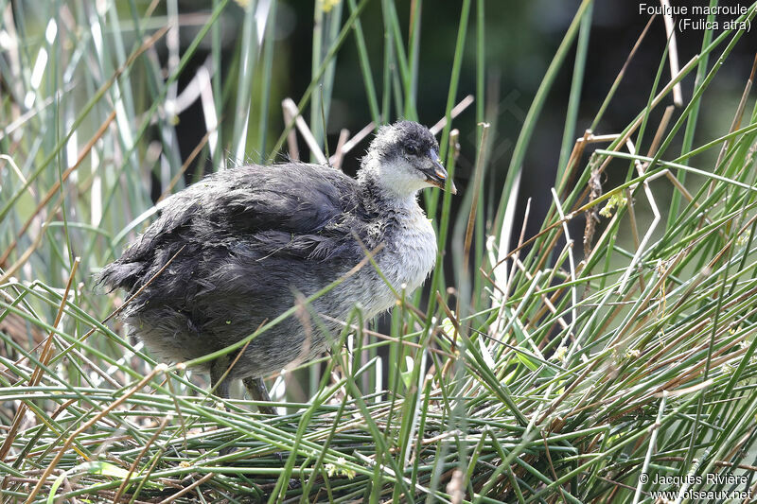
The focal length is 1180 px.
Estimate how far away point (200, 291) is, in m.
0.722
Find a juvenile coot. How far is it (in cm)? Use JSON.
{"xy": [281, 254], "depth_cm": 72.8}
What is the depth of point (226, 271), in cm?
71.7
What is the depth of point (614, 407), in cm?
57.9
